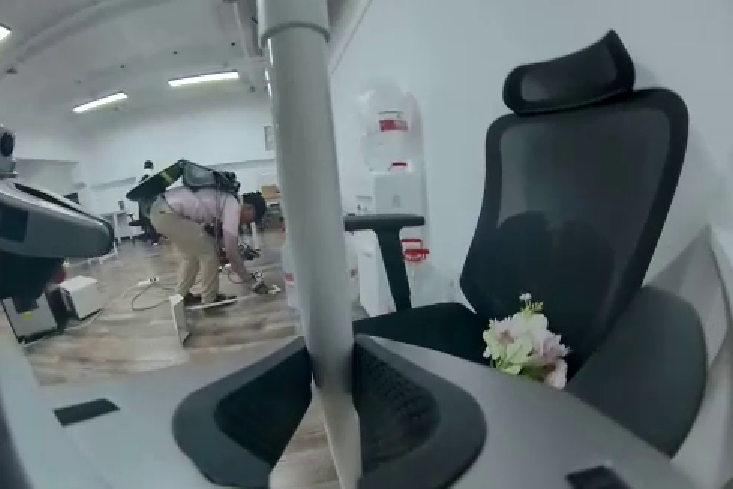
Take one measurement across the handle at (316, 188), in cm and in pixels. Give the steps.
Real span ≈ 2.0 cm
Edges: (282, 191), (339, 187)
Span in pixels = √((339 − 282)² + (191 − 187)²) = 57 px
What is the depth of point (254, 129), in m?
4.593
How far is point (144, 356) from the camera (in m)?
1.002
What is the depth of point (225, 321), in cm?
139.4
